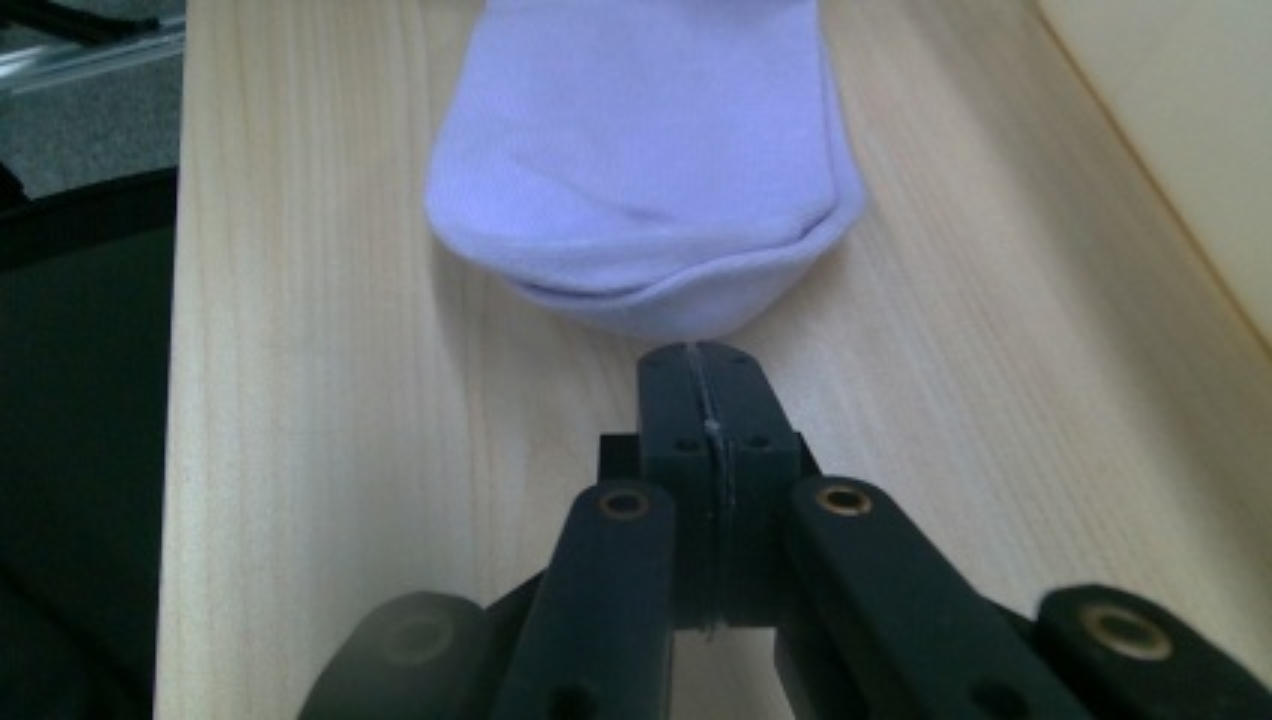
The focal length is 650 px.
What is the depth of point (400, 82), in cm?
16.2
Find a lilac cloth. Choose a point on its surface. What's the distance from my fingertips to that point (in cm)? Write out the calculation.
Where the fingertips would meet: pixel (686, 397), depth ≈ 11.2 cm
Lilac cloth: pixel (646, 184), depth ≈ 12.6 cm
Ahead = object depth − fingertip depth = 12.6 − 11.2 = 1.4 cm
Right of the fingertips ≈ -0.7 cm
Down from the fingertips ≈ -4.0 cm
Distance = √(ahead² + right² + down²) = √(1.4² + (-0.7)² + (-4.0)²) = 4.3 cm
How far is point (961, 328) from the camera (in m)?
0.13
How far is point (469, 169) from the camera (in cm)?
11.9
